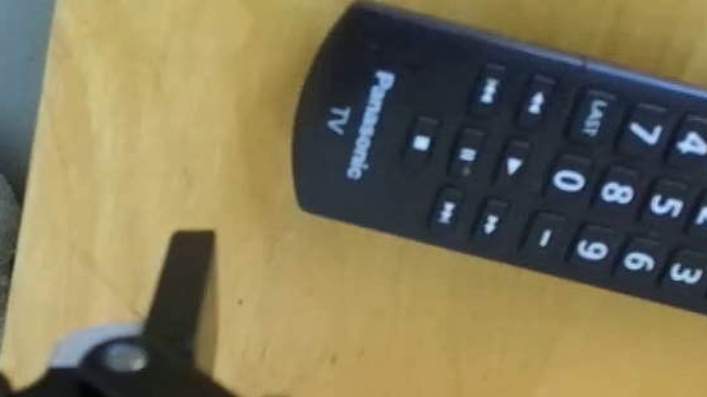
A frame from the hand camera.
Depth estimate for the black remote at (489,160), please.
Approx. 0.201 metres
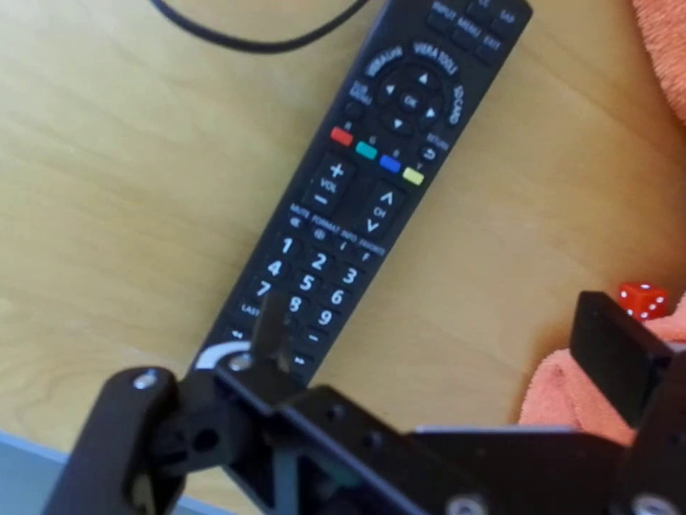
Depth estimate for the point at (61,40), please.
Approx. 0.193 metres
